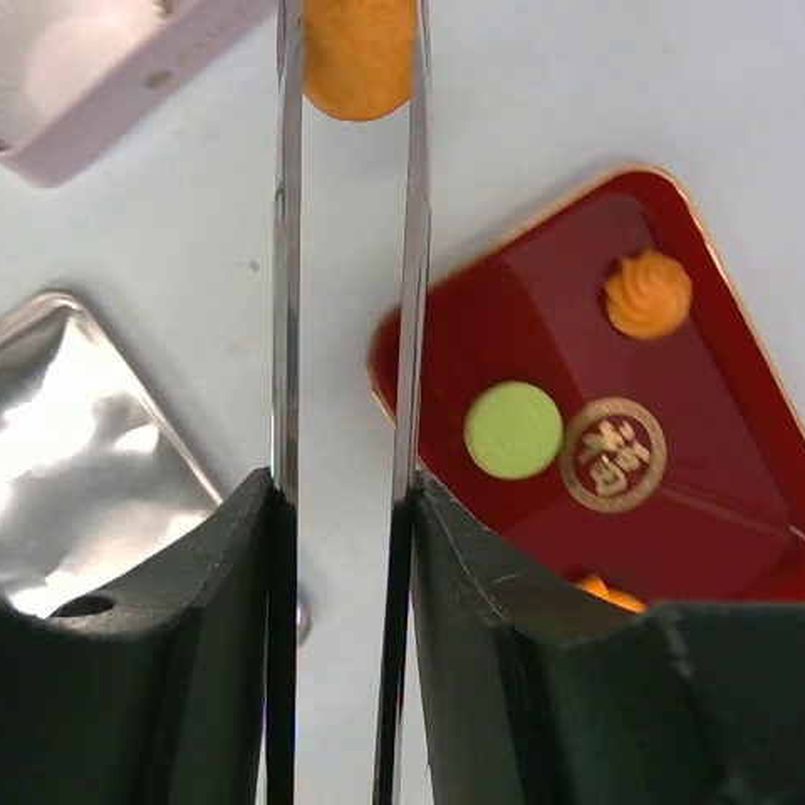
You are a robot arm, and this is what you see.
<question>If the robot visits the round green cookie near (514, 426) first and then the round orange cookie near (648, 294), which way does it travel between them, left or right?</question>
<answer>right</answer>
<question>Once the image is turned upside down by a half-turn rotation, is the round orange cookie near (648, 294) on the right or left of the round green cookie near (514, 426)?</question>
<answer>left</answer>
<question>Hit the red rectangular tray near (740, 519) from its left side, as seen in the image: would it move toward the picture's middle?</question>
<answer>no</answer>
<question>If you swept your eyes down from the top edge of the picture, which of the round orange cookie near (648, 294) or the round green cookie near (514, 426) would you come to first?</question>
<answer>the round orange cookie</answer>
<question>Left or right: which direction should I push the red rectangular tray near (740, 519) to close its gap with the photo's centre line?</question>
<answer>left</answer>
